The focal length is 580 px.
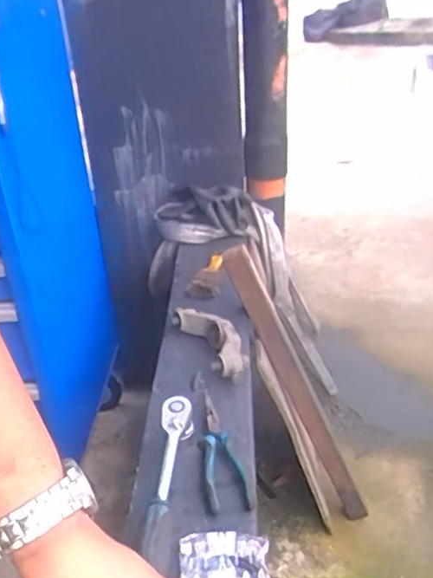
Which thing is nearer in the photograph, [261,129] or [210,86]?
[210,86]

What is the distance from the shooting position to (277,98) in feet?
4.66

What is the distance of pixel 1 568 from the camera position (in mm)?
1047

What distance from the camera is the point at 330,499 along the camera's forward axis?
114.4 cm

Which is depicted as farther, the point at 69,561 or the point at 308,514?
the point at 308,514

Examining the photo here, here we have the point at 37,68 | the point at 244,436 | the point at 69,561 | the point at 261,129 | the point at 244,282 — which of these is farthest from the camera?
the point at 261,129

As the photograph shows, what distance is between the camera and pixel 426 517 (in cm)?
117.9

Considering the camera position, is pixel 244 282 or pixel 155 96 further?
pixel 155 96

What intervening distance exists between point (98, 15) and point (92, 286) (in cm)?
55.8

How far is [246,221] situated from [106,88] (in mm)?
399

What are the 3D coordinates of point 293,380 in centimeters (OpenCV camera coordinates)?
(13.8, 16.7, 103.0)

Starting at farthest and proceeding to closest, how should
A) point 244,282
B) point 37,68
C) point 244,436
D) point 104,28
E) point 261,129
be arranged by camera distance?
1. point 261,129
2. point 104,28
3. point 37,68
4. point 244,282
5. point 244,436

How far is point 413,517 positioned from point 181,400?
762 millimetres

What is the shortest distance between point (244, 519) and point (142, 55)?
3.237 ft

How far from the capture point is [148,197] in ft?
4.36

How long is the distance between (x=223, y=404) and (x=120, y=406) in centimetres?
80.6

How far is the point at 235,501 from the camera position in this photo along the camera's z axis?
0.60m

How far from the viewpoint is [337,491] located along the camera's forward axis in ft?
3.67

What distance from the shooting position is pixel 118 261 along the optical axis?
4.563 feet

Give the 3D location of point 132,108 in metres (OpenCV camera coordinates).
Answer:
(-0.176, -0.371, 1.246)

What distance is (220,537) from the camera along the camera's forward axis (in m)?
0.54

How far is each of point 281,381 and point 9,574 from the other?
624mm

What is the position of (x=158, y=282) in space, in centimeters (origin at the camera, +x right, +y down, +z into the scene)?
(-12.7, -1.0, 128.0)
